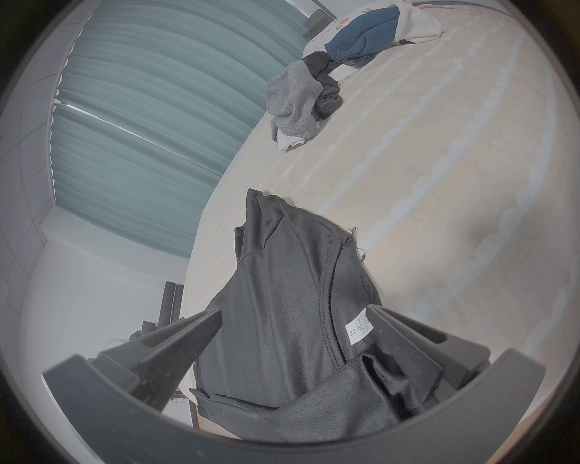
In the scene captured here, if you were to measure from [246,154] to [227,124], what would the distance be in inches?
30.19

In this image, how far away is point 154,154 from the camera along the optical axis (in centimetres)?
114.5

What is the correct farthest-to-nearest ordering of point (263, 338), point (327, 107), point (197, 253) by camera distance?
point (197, 253)
point (327, 107)
point (263, 338)

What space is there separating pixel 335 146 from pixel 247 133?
1384mm

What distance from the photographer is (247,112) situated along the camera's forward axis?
1142mm

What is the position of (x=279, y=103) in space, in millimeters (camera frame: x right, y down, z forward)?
(-22, -284, 284)

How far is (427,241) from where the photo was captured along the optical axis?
0.098m

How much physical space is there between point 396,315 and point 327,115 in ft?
1.156

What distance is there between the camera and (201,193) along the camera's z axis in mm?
1601

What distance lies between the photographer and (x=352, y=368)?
0.297ft

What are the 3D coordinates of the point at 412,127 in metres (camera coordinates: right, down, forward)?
(0.141, -0.120, 0.130)

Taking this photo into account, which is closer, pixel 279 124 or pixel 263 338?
pixel 263 338

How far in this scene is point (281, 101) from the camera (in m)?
0.277

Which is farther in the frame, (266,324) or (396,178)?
(266,324)

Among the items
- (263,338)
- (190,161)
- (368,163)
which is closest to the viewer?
(368,163)

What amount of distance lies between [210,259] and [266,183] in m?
0.372

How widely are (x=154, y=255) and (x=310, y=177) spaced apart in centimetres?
267.2

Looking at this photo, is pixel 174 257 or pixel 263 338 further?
pixel 174 257

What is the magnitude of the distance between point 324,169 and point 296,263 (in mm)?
145

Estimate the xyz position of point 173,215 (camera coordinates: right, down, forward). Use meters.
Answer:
(-1.471, -0.208, 1.703)

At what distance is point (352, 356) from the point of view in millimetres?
105

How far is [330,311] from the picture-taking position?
13.8 cm

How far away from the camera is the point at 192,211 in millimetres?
1729
